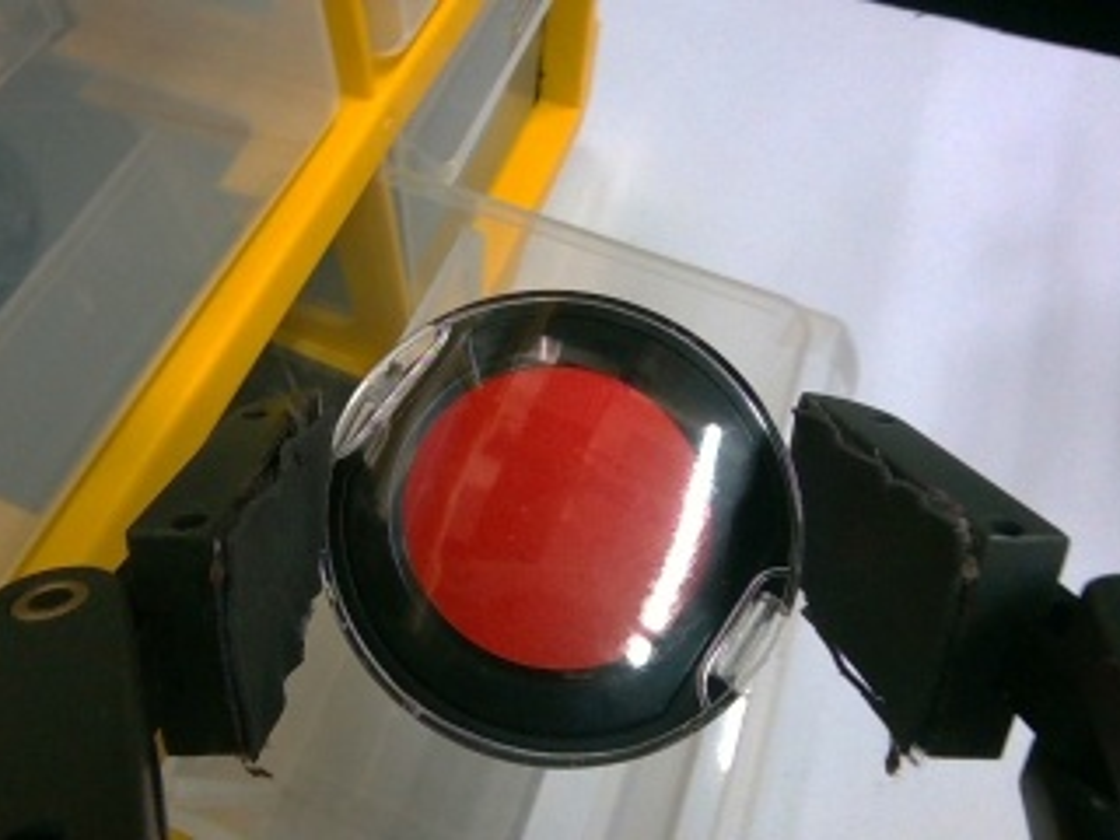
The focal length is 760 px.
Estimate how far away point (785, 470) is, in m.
0.086
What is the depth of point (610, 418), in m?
0.088
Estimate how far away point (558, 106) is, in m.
0.280
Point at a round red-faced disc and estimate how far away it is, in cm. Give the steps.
Position in the image: (551, 470)
Opposite edges: (404, 519), (705, 519)
Size in the image = 705 - 404 = 301 px
Physical size ~ 3.3 cm
Distance from the camera = focal length * physical size / size in the image = 760 * 3.3 / 301 = 8.3 cm
